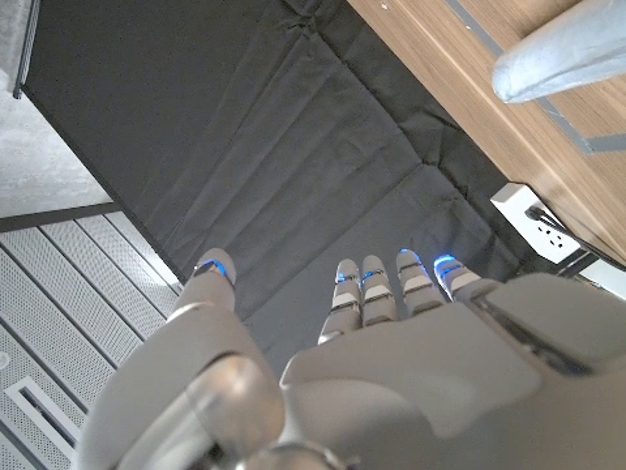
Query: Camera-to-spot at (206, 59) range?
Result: Estimated at 78.2 cm.
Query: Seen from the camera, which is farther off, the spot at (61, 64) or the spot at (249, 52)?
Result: The spot at (61, 64).
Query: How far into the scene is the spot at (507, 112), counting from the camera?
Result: 39.6 cm or so.
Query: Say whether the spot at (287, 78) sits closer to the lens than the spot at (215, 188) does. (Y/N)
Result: Y
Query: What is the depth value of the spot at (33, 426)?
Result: 95.4 cm or so.
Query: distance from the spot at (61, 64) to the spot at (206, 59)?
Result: roughly 57.8 cm
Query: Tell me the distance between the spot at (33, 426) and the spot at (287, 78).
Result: Around 136.6 cm.
